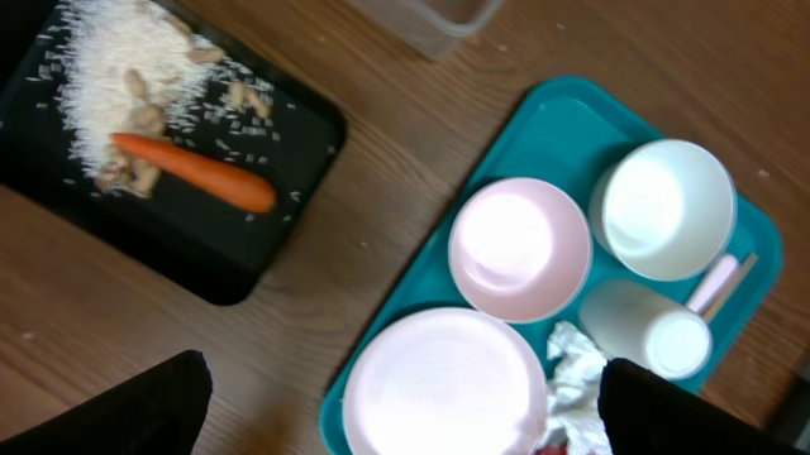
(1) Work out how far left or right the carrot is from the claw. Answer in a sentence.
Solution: The lateral shift required before the jaws line up with the carrot is 15.0 centimeters left.
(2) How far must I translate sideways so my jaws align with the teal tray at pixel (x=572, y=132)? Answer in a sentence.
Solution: I need to move sideways to line up with the teal tray at pixel (x=572, y=132), and the move is 15.4 centimeters right.
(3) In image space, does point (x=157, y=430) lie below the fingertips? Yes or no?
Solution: Yes.
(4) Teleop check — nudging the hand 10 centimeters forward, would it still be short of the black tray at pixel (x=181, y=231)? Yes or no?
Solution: yes
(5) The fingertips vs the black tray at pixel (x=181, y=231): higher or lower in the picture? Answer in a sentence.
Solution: The fingertips are lower in the picture.
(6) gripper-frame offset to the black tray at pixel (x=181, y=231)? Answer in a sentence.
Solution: In the end effector's frame, the offset from the fingertips to the black tray at pixel (x=181, y=231) is 19.4 centimeters left, 8.6 centimeters down and 24.5 centimeters forward.
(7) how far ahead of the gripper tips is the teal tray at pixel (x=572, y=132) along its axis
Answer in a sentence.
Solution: In the gripper's forward direction, the gap from the tips to the teal tray at pixel (x=572, y=132) measures 31.1 centimeters.
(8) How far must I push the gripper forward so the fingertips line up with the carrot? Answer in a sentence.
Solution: In the pointing direction, the distance still to close between the jaws and the carrot is 24.0 centimeters.
